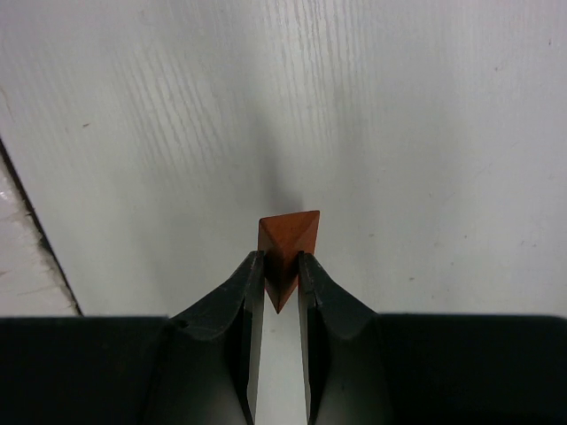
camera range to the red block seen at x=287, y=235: 14.1 centimeters.
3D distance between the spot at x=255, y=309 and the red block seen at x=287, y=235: 4.5 centimeters.
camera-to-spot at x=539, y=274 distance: 20.7 centimeters.
